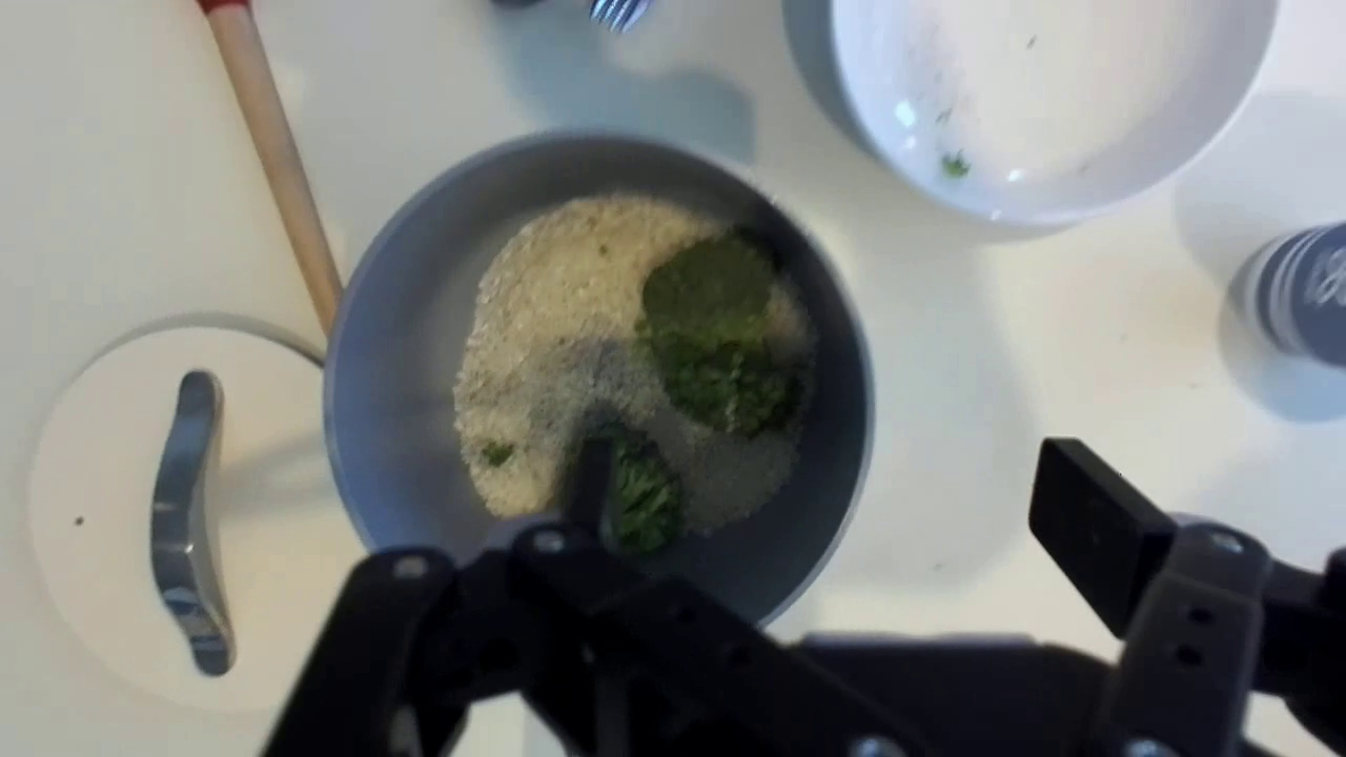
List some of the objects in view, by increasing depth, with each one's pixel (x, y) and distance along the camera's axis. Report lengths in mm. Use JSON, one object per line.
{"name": "gray bowl", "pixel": [405, 319], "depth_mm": 318}
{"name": "green broccoli", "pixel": [702, 326], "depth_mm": 344}
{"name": "green broccoli", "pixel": [954, 164], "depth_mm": 358}
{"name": "white bowl", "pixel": [1022, 111], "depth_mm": 362}
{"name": "green broccoli", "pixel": [646, 511], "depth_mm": 371}
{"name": "wooden spoon", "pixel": [290, 182], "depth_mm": 376}
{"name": "green broccoli", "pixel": [495, 452], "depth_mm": 377}
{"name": "white lid", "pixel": [286, 546], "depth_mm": 400}

